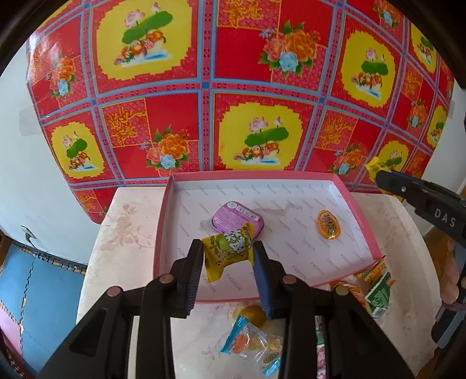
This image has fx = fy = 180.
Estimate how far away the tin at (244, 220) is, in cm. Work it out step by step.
Physical size ≈ 6.1 cm
Opposite edges: (214, 214), (263, 224)
Size in the image = √((263 − 214)² + (224 − 214)²) = 50 px
Depth = focal length × physical size ÷ size in the image = 180 × 6.1 ÷ 50 = 22.0 cm
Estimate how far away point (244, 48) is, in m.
0.138
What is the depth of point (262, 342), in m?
0.112
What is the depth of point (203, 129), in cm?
21.1
